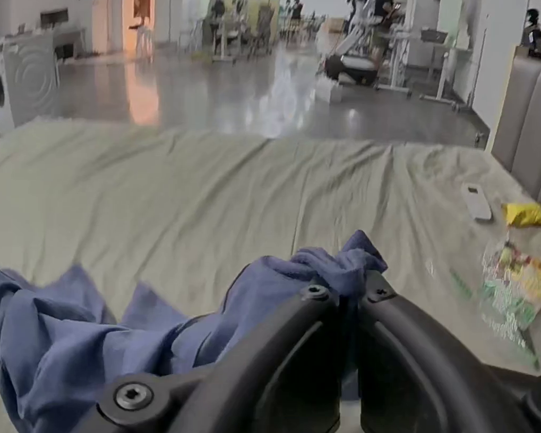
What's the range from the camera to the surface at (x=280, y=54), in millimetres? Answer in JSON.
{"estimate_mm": 5436}
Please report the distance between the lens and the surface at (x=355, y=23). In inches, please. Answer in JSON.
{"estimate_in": 123.8}
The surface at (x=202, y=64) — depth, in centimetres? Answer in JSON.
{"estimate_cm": 477.3}
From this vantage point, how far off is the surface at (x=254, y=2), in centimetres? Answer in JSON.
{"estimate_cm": 520.0}
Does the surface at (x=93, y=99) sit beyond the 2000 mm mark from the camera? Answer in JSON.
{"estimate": true}
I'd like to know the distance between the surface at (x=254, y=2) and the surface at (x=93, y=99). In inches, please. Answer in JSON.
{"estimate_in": 156.2}
